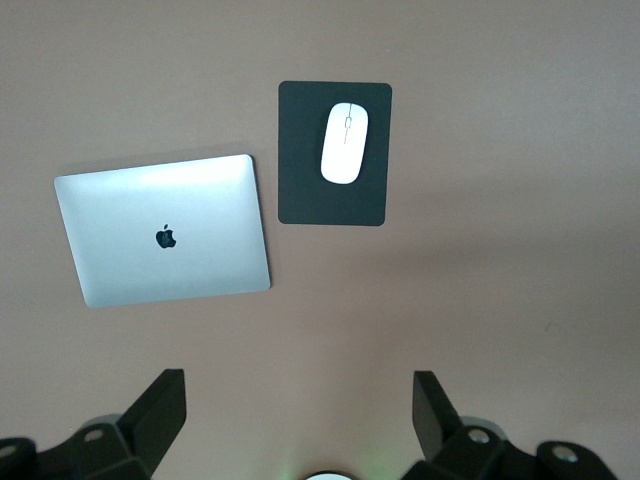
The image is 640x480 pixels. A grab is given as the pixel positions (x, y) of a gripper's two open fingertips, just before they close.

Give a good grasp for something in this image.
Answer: [[317, 139], [369, 148]]

